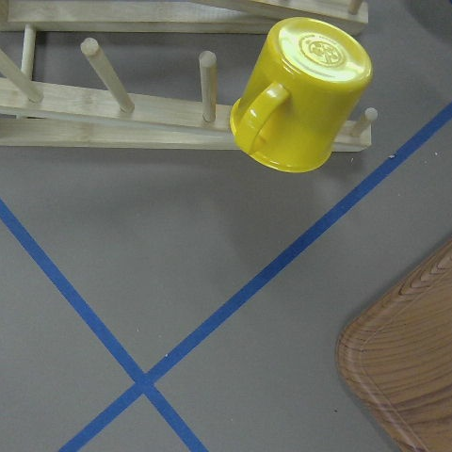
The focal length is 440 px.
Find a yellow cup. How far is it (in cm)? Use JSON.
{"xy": [311, 74], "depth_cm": 23.9}
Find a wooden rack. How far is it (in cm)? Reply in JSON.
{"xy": [100, 118], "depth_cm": 28.9}
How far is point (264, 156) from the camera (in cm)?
28.4
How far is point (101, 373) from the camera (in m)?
0.333
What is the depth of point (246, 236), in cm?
34.4
